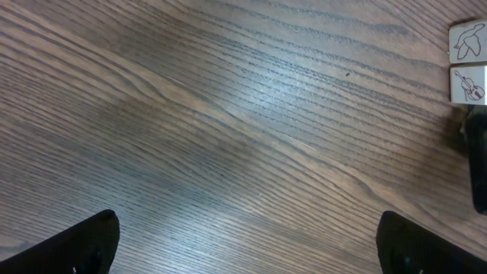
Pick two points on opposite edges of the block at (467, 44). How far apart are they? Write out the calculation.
Real size ≈ 2.9 cm
Edges: (467, 23), (467, 62)
Apparent size = 62 - 23 = 39 px
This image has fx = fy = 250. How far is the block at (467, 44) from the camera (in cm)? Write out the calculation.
Depth = focal length · real size / apparent size = 250 · 2.9 / 39 = 18.6 cm
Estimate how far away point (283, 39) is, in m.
0.184
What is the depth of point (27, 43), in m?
0.163
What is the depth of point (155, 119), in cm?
18.5
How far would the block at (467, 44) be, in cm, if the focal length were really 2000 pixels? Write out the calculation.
Depth = focal length · real size / apparent size = 2000 · 2.9 / 39 = 148.7 cm
